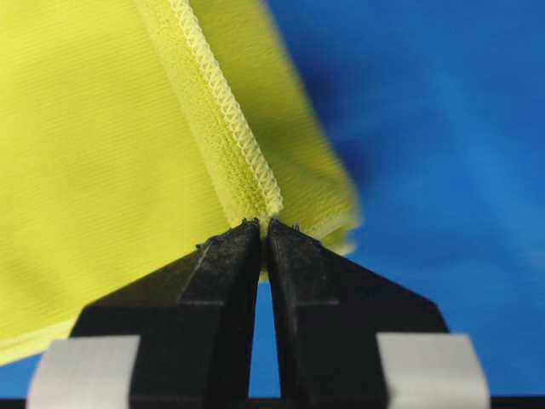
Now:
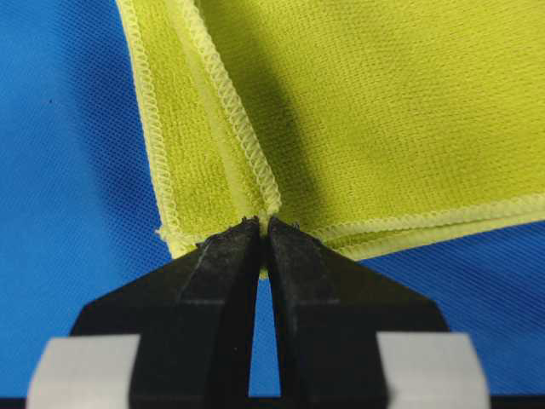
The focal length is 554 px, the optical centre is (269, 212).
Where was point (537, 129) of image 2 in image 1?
[127, 276]
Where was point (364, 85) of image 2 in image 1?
out of view
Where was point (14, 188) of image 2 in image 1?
out of view
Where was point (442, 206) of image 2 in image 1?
hidden
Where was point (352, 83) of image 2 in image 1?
out of view
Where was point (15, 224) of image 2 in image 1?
out of view
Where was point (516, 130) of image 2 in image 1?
[111, 279]
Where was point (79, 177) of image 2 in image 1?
out of view
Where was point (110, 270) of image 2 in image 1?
out of view
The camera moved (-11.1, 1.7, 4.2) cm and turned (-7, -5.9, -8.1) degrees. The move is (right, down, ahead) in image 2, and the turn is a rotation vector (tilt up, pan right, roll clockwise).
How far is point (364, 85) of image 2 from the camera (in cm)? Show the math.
In image 1: out of view, so can't triangulate
Depth by eye ≈ 18.1 cm
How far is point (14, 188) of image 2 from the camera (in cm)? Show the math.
In image 1: out of view, so can't triangulate
Depth by eye ≈ 20.6 cm
